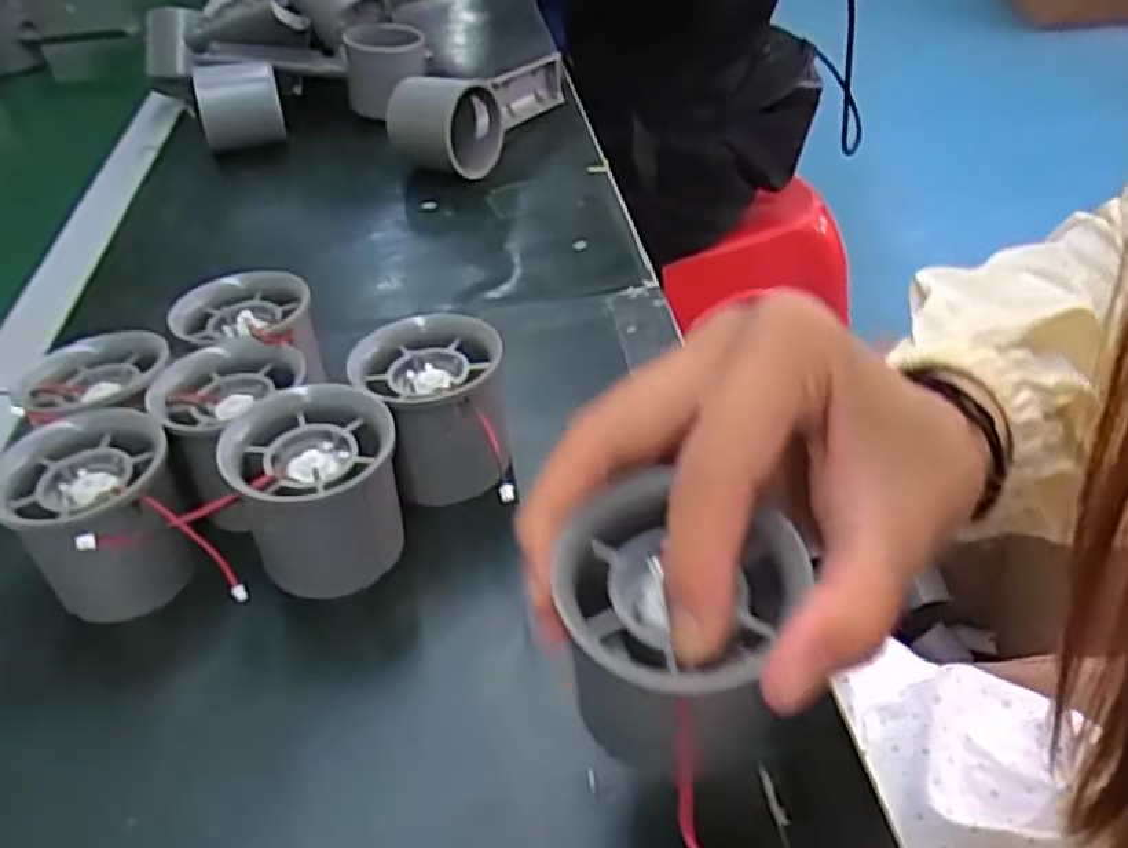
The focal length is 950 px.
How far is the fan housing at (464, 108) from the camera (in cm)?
64.5
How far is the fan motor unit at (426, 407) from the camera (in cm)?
36.2
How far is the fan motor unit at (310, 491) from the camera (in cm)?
32.9
